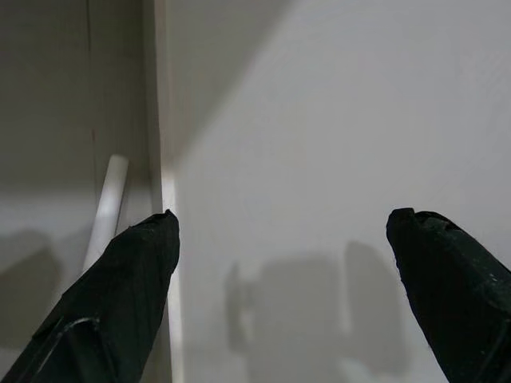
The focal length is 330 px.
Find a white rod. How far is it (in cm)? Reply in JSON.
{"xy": [107, 208], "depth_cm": 51.3}
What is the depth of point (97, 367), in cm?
6.2
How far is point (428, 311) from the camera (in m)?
0.081
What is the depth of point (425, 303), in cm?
8.2
